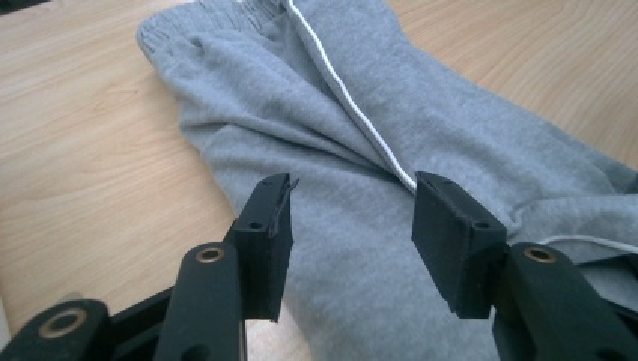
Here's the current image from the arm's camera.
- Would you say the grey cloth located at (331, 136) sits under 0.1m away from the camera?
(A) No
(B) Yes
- A
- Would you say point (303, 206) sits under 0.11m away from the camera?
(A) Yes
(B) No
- B
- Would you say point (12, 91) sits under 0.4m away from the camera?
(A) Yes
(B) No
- A
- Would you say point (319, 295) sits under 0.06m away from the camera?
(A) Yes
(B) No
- B
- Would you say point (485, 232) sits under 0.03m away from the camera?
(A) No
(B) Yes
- A
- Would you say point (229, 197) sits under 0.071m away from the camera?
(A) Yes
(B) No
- B
